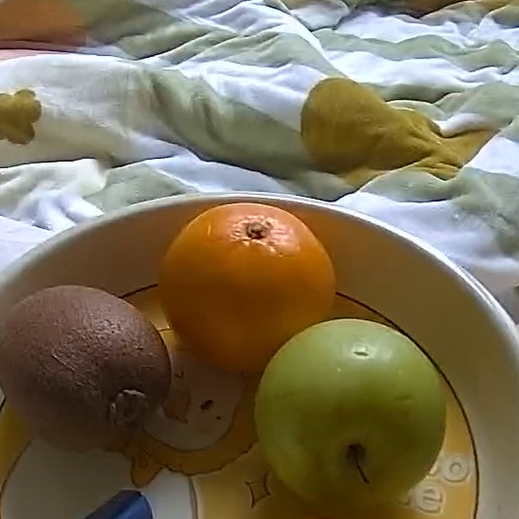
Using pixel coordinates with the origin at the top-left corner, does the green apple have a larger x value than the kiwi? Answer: yes
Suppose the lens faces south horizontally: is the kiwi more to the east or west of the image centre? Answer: east
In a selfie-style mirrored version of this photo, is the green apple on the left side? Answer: yes
